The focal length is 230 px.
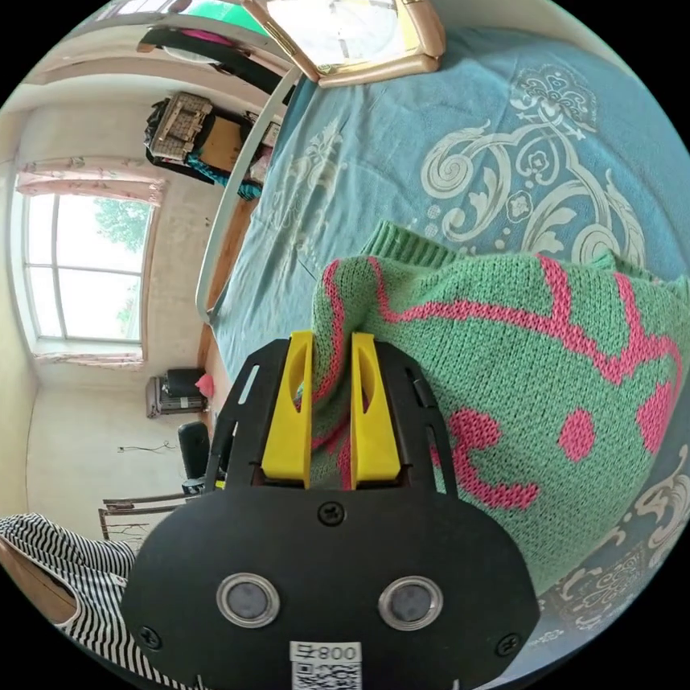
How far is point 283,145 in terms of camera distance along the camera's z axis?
1.555 feet

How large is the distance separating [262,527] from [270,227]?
593 mm

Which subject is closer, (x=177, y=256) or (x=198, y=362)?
(x=177, y=256)

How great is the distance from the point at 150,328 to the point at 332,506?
3.94m

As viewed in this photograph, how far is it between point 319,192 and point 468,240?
304mm

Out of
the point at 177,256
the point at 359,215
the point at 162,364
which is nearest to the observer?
the point at 359,215

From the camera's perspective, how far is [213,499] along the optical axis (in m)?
0.04

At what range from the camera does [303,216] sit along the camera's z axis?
1.307 ft

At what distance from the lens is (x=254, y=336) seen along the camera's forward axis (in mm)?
540

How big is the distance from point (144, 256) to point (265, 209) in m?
2.85

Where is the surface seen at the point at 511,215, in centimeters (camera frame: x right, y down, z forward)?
(16.1, -12.2, 16.0)

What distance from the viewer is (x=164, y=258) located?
7.119 feet

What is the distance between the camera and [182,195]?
179.8 cm

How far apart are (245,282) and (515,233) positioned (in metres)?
0.63

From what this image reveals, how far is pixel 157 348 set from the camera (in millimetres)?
2902

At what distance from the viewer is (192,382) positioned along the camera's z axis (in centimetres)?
328.9

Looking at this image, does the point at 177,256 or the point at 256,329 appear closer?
the point at 256,329

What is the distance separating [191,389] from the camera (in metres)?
3.25

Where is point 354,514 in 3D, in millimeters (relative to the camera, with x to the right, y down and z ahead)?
(3, 41, 46)

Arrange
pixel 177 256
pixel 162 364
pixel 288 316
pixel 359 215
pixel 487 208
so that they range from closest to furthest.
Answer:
pixel 487 208, pixel 359 215, pixel 288 316, pixel 177 256, pixel 162 364

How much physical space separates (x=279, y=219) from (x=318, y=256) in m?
0.21

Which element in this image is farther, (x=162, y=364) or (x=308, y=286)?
(x=162, y=364)

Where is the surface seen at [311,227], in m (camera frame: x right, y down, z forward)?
(-0.061, -0.219, 0.382)
